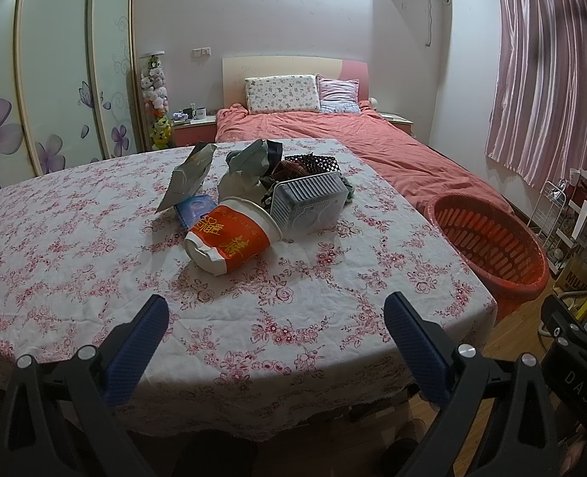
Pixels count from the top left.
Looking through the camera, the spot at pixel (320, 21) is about 1930 mm away.
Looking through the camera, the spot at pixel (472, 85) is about 2066 mm away.
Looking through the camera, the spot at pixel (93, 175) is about 478 mm away.
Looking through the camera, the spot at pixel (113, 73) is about 1388 mm away.
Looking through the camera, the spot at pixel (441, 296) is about 252 mm away.
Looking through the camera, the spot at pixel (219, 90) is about 2160 mm away.
